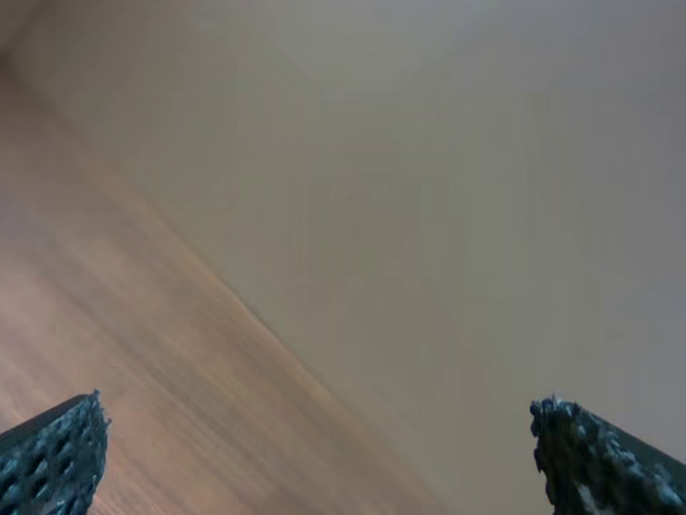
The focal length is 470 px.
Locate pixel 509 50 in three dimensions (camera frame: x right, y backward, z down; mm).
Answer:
(200, -558, -248)

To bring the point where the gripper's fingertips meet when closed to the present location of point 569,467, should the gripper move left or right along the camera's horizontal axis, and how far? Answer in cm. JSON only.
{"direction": "right", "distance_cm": 4.7}

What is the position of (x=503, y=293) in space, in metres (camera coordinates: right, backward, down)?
(0.215, -0.625, 0.049)

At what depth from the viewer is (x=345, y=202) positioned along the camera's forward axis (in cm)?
62.3

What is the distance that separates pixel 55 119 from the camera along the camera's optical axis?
0.612 m

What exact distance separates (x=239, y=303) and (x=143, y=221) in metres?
0.171

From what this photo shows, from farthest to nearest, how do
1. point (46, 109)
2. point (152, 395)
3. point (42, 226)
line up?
point (46, 109)
point (42, 226)
point (152, 395)

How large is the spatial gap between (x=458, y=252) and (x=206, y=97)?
0.393 meters

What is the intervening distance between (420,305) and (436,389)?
0.129 meters

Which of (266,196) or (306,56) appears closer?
(306,56)

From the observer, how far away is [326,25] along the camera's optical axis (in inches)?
22.64

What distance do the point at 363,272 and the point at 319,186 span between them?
0.132 metres

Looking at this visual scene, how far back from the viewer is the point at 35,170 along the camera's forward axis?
502 millimetres

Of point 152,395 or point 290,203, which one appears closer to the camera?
point 152,395

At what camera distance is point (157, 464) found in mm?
369

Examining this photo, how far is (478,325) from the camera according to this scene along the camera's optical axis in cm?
64.0

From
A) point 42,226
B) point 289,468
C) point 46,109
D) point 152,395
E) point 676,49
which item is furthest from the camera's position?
point 46,109

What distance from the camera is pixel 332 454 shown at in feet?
1.896

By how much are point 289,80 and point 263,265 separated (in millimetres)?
250

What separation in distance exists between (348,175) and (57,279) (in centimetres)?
35.7

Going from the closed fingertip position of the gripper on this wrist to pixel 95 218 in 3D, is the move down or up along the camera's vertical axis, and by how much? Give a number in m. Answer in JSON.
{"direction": "up", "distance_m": 0.080}

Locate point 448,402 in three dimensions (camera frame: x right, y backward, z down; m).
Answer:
(0.151, -0.670, 0.209)

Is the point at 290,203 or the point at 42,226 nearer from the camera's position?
the point at 42,226

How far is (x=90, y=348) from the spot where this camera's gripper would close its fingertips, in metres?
0.374

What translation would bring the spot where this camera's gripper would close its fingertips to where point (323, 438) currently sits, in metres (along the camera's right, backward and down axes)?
(-0.021, -0.494, 0.196)

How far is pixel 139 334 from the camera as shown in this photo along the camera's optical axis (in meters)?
0.458

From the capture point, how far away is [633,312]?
0.610m
